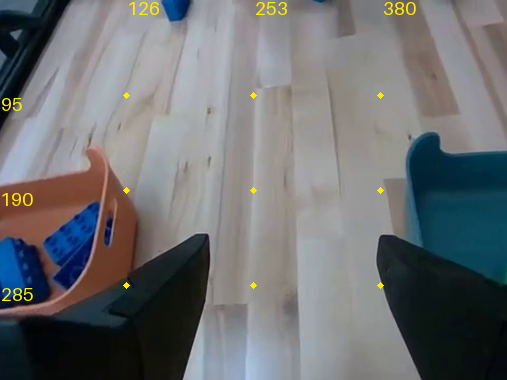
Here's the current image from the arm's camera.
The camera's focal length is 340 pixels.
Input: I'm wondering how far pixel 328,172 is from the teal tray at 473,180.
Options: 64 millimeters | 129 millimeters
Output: 129 millimeters
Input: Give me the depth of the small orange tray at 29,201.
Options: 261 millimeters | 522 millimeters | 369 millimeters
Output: 369 millimeters
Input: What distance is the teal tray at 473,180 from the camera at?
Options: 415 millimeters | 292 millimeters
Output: 292 millimeters
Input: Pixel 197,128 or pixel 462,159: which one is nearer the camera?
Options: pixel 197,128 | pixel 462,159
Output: pixel 462,159
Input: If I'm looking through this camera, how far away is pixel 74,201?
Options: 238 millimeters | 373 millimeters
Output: 373 millimeters
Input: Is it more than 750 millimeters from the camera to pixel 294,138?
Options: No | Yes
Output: No
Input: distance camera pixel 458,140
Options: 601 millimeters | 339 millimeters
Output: 339 millimeters
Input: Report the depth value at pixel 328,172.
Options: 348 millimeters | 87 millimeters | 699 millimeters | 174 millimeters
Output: 348 millimeters
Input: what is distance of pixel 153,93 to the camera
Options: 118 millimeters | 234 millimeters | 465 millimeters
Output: 465 millimeters
